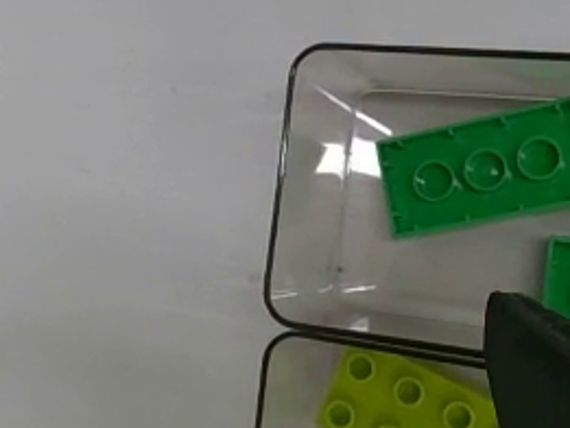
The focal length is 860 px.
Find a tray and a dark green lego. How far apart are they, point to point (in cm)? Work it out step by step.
Tray: pixel (341, 276), depth ≈ 28.5 cm
Dark green lego: pixel (509, 162), depth ≈ 25.8 cm
Offset across the image ≈ 6.0 cm
Depth offset = 28.5 - 25.8 = 2.7 cm
Total distance = √(offset across the image² + depth offset²) = √(6.0² + 2.7²) = 6.6 cm
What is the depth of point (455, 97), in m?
0.273
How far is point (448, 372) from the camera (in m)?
0.254
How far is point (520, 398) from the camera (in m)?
0.131
